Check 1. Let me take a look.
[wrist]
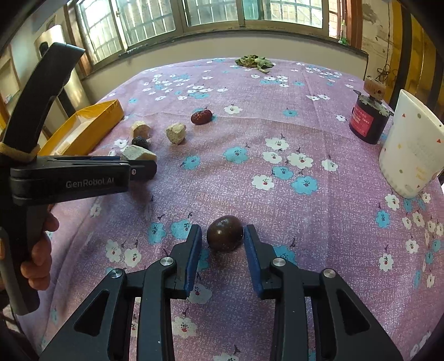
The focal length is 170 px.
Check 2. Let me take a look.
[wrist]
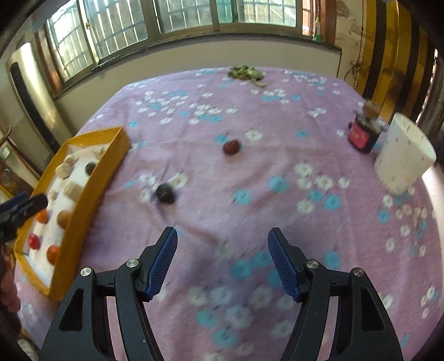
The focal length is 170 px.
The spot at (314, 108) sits 310 mm from the camera.
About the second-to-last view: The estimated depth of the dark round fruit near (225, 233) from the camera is 111 mm.
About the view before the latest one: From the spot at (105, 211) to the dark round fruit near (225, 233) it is 135 mm.
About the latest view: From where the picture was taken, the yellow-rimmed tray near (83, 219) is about 178 mm away.
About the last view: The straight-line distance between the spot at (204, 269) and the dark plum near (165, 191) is 98 mm.
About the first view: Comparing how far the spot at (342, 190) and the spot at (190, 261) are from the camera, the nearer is the spot at (190, 261).
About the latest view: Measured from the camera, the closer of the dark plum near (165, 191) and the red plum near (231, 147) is the dark plum.
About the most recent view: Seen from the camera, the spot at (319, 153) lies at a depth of 231 mm.
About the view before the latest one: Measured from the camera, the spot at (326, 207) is 128 mm away.
